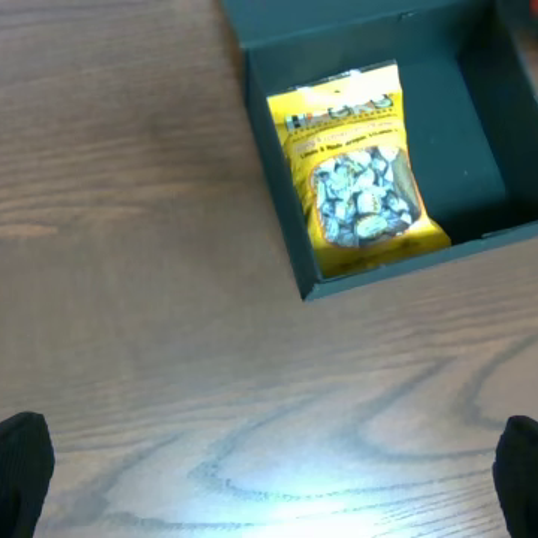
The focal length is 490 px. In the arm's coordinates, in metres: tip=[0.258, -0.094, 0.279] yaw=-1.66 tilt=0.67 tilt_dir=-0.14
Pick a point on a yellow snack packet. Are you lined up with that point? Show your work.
Yellow snack packet: at (336, 117)
Where the gripper would land if lowered vertically: (252, 391)
Offset right in the picture ≈ 0.067 m
Offset up in the picture ≈ 0.221 m
Picture right, in the arm's axes = (cos(yaw), sin(yaw)) = (cos(-1.66), sin(-1.66)) = (-0.089, -0.996)
Picture up, in the arm's axes = (-sin(yaw), cos(yaw)) = (0.996, -0.089)
Move = offset right × picture right + offset up × picture up = 0.067 × (-0.089, -0.996) + 0.221 × (0.996, -0.089) = (0.214, -0.086) m
Target = tip + move = (0.258, -0.094) + (0.214, -0.086) = (0.472, -0.180) m
Distance to move = √(0.214² + (-0.086)²) = 0.231 m
Lined up (within 0.02 m)? 0.231 ≥ 0.02, so no
